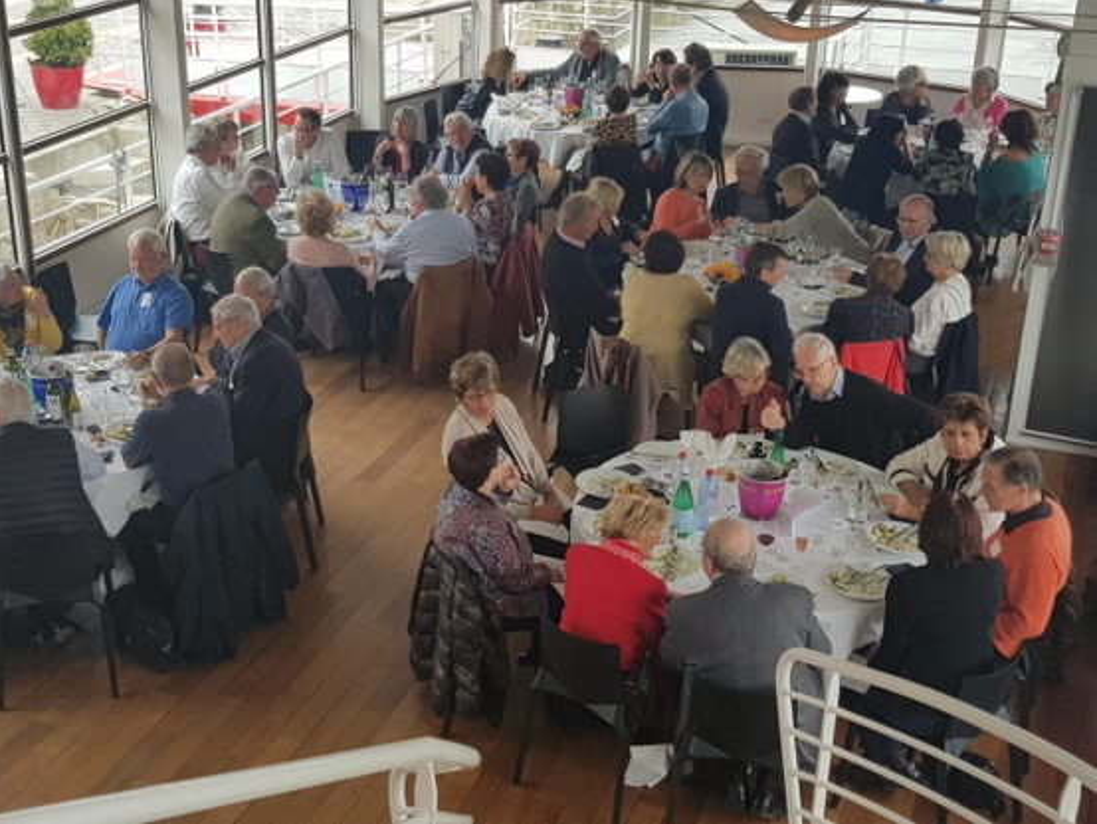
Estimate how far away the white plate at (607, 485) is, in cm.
556.2
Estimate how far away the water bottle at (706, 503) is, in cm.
534.0
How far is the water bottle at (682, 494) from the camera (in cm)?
523.4
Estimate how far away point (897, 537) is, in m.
5.15
